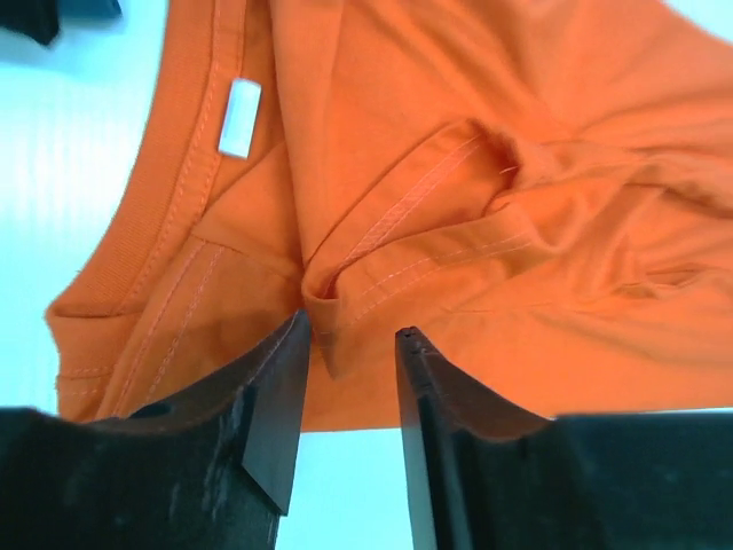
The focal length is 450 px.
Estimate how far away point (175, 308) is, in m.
0.162
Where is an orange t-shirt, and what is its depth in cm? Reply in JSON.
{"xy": [497, 174], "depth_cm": 19.0}
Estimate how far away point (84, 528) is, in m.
0.042
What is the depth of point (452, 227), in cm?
17.5
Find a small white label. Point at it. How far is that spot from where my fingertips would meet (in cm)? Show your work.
Where the fingertips would meet: pixel (350, 337), depth: about 14.9 cm
Small white label: pixel (235, 142), depth: about 16.7 cm
Ahead = object depth - fingertip depth = 16.7 - 14.9 = 1.8 cm
Right of the fingertips: about -4.4 cm
Down from the fingertips: about -7.0 cm
Straight-line distance = sqrt(ahead^2 + right^2 + down^2) = sqrt(1.8^2 + (-4.4)^2 + (-7.0)^2) = 8.5 cm
